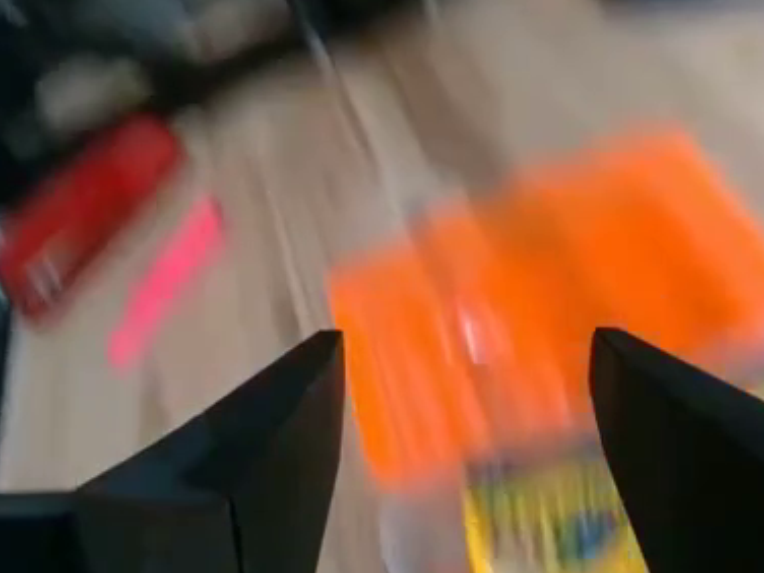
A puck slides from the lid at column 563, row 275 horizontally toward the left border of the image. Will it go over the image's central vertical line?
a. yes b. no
a. yes

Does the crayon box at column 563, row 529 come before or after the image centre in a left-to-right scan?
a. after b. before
a. after

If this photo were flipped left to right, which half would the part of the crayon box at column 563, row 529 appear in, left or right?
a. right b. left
b. left

